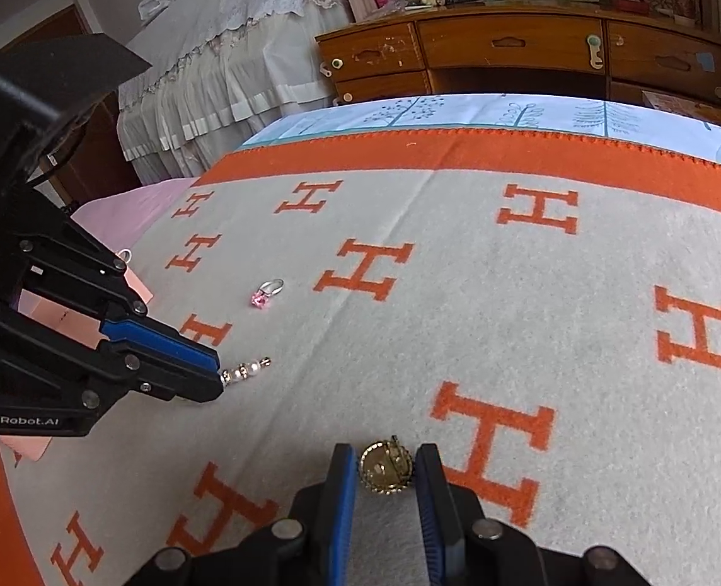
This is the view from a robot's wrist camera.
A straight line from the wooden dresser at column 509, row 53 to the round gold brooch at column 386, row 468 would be 1034 mm long.
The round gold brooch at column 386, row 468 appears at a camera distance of 117 mm.
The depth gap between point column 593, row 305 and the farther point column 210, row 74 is 1107 mm.
